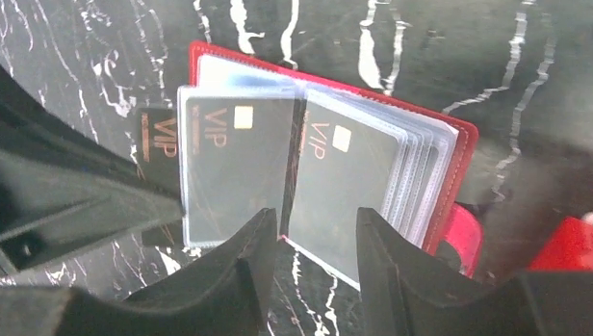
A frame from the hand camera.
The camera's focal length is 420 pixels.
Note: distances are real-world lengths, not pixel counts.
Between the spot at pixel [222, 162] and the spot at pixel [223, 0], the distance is 0.085 metres.
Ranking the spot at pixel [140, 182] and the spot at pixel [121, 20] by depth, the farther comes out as the spot at pixel [121, 20].
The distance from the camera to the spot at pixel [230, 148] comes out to 0.201 metres.
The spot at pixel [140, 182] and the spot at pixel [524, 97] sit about 0.180 metres from each other.
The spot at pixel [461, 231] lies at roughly 0.202 metres from the camera.
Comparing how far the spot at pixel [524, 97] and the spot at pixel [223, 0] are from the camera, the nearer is the spot at pixel [524, 97].
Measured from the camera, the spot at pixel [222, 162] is 0.204 metres away.
